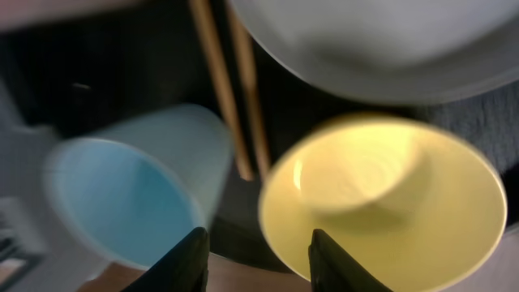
(1) After going 2.9 cm forward, am I still short of the light-blue cup located at (134, 178)? Answer yes or no.
Solution: Yes
(2) right shift needed to reach the light-blue cup located at (134, 178)? Answer yes or no.
Solution: No
